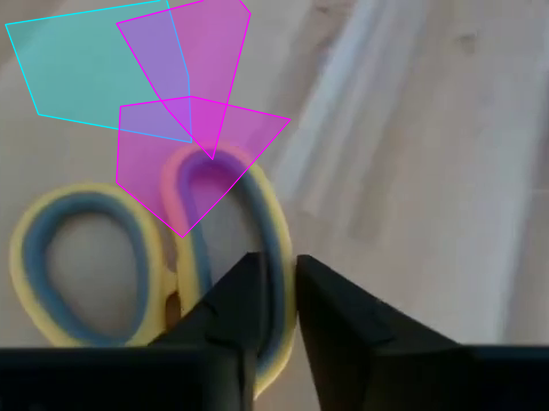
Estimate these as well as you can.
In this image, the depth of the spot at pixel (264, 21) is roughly 13.5 centimetres.
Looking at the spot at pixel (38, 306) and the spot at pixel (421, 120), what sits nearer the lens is the spot at pixel (38, 306).
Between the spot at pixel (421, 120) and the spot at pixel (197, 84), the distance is 8.0 centimetres.
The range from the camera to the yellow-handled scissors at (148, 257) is 9.3 centimetres.
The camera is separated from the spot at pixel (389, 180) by 12.7 centimetres.
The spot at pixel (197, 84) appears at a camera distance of 12.2 centimetres.
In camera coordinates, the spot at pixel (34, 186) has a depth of 10.0 centimetres.
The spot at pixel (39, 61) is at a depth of 11.2 centimetres.
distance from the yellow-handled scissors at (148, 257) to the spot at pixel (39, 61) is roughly 7.4 centimetres
